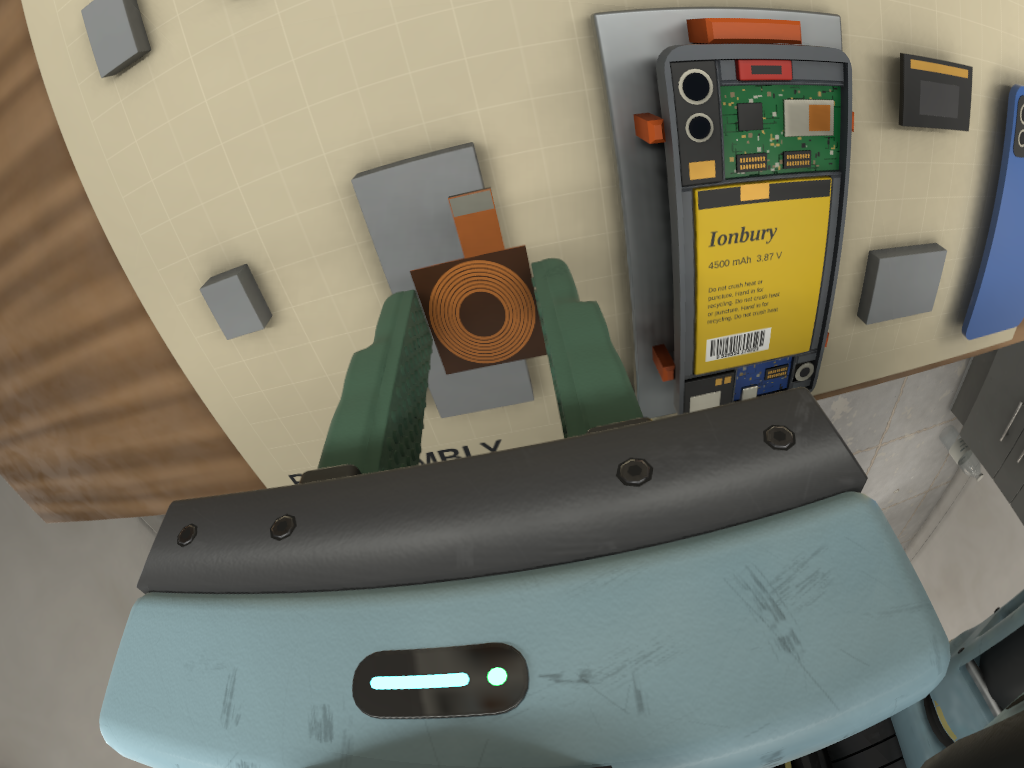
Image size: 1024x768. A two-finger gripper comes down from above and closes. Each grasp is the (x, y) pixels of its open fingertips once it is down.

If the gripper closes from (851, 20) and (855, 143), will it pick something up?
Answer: No

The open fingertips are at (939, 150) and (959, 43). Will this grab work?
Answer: Yes

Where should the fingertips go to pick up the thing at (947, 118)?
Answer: [[921, 144], [925, 33]]

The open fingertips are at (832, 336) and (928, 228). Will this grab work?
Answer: No

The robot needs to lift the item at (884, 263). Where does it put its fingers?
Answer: [[888, 327], [910, 227]]

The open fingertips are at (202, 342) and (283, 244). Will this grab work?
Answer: Yes

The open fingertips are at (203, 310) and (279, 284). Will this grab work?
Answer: Yes

